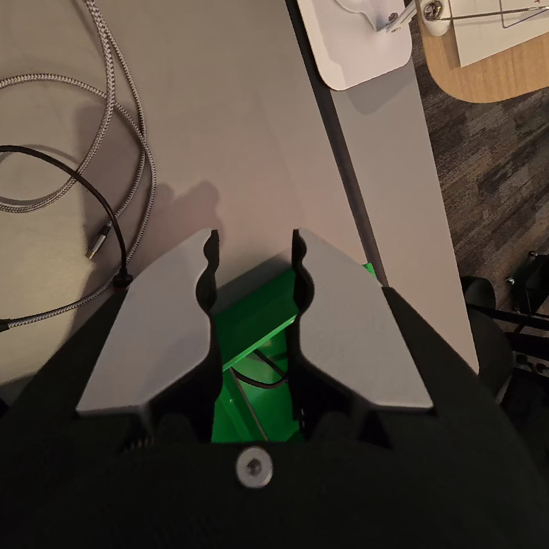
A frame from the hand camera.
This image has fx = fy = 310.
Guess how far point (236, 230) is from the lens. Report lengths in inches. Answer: 12.3
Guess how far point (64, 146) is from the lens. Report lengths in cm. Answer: 22.4
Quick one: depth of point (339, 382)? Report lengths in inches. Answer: 2.8
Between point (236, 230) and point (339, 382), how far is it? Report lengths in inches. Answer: 10.1
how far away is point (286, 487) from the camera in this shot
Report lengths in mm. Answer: 51
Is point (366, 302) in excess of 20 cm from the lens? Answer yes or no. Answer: no
